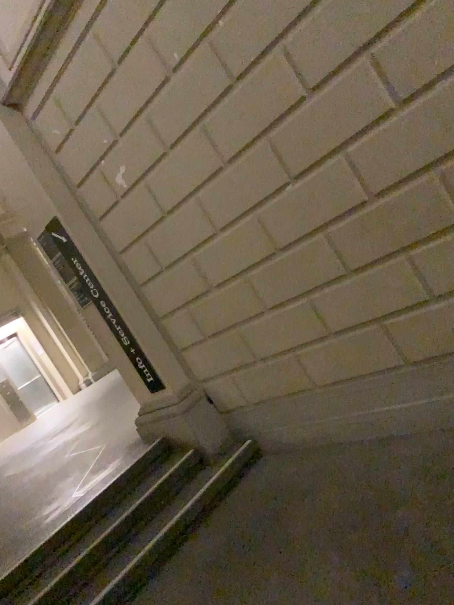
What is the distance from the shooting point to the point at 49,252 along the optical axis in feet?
14.0

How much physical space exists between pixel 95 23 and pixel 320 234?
1.78 metres

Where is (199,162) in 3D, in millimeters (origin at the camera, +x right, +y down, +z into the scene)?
(-157, -791, 3086)

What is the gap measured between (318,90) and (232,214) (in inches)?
34.8

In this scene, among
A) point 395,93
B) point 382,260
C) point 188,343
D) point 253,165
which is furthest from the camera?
point 188,343

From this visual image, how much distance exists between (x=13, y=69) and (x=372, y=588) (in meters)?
3.70

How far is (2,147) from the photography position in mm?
4085

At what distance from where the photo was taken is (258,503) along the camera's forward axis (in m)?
3.24

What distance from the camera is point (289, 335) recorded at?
326 centimetres

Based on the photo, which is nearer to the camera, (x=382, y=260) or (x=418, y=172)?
(x=418, y=172)

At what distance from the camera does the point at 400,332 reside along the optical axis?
2785 mm

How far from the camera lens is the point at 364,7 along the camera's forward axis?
2.17 metres

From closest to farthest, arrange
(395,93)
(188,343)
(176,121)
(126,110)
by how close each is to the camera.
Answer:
(395,93), (176,121), (126,110), (188,343)

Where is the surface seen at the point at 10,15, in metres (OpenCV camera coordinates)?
(-1.42, -1.88, 3.55)

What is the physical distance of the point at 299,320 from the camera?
3156 mm

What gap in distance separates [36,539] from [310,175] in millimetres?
3280

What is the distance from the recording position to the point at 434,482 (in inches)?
95.6

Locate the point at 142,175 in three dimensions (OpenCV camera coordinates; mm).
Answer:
(-532, -800, 3434)

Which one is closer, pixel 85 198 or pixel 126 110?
pixel 126 110

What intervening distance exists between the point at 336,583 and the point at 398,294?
131cm

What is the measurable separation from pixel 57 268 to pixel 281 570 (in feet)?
9.10

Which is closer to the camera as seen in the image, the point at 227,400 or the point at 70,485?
the point at 227,400

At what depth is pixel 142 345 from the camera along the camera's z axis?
4053 millimetres
